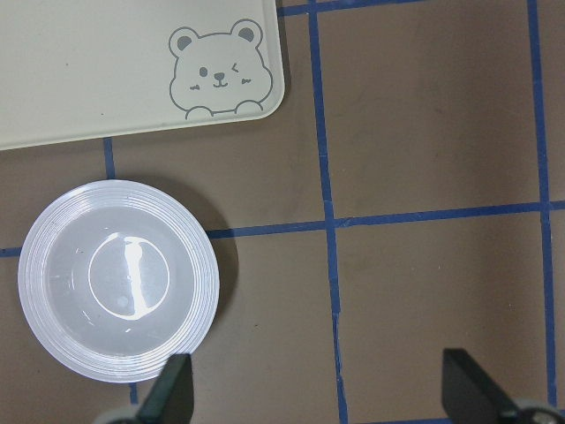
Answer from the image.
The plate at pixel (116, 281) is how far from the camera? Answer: 47.9 cm.
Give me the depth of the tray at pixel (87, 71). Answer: 46.5 cm.
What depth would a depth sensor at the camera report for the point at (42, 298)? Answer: 45.8 cm.
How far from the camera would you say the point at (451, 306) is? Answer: 47.0 cm.
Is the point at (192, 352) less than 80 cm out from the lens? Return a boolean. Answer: True
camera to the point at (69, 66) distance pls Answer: 46.5 cm.
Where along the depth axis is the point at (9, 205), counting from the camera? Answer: 48.3 cm.
